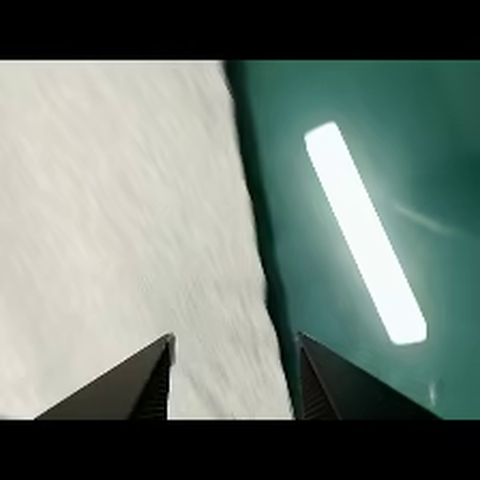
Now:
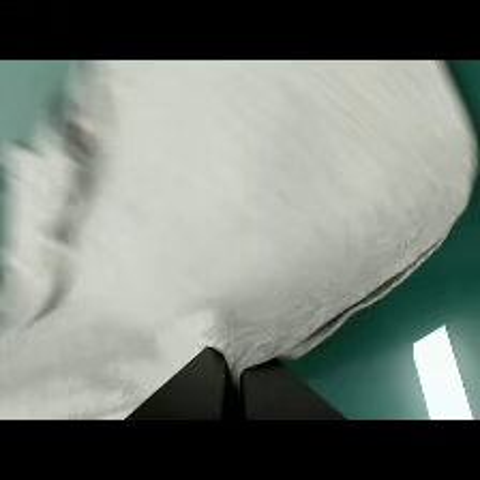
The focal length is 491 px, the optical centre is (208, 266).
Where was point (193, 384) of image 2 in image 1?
on the gripper
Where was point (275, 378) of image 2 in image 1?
on the gripper
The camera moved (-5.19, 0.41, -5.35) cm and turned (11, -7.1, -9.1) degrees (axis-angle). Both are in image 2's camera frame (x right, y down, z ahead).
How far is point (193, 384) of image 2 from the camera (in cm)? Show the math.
In image 1: it moves with the camera, so can't triangulate
Estimated depth ≈ 14.6 cm
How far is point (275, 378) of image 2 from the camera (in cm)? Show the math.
In image 1: it moves with the camera, so can't triangulate
Estimated depth ≈ 15.0 cm
